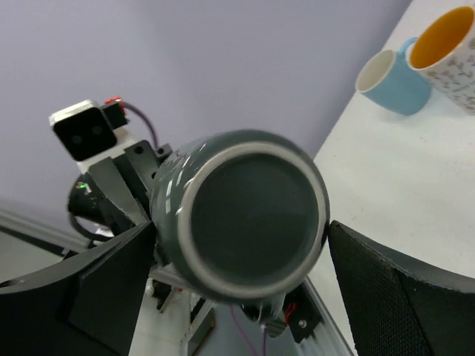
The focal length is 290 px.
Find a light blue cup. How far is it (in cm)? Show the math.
Pixel: (387, 81)
Opposite edges: (382, 51), (401, 114)
Size in the image = sqrt((401 - 382)**2 + (114 - 51)**2) = 66 px
Physical size ~ 11.3 cm
Depth = focal length * physical size / size in the image = 290 * 11.3 / 66 = 49.7 cm
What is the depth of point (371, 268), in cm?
9.8
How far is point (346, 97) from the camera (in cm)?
77.2
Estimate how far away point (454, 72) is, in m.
0.352
